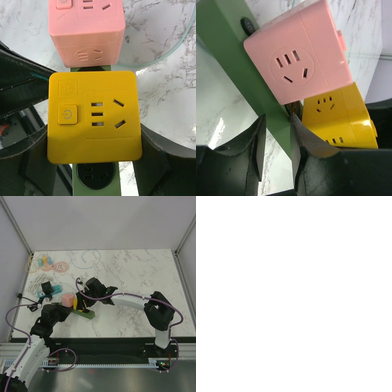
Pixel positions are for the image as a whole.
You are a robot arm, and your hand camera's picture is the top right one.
[request] How far is it from the fingertips to the green plastic socket strip seen at <223, 37>?
[reply] 8.1 cm
